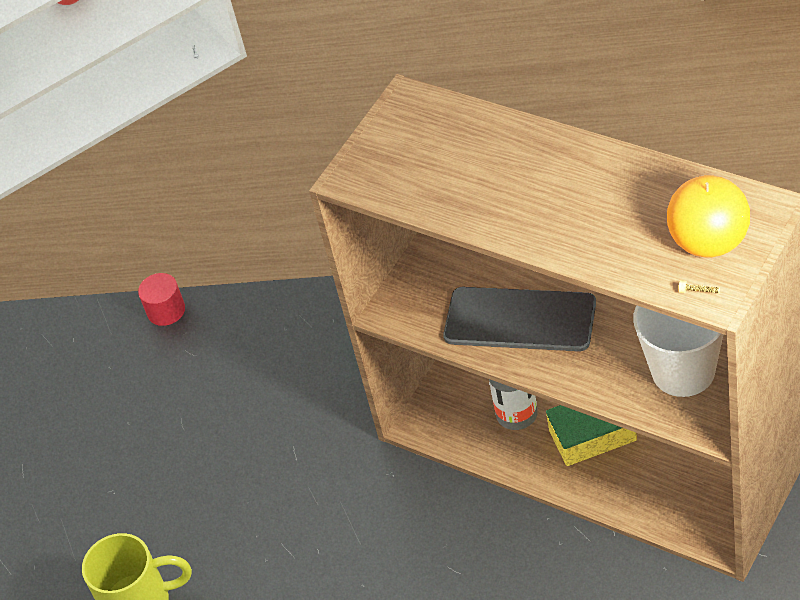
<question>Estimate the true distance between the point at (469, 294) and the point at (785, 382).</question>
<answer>35 cm.</answer>
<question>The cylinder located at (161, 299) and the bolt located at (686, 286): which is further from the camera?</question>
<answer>The cylinder.</answer>
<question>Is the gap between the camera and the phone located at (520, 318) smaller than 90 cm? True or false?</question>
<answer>False.</answer>
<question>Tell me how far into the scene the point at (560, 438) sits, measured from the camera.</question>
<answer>217 cm.</answer>
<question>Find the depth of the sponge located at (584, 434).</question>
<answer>217 cm.</answer>
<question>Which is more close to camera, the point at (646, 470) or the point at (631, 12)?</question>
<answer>The point at (646, 470).</answer>
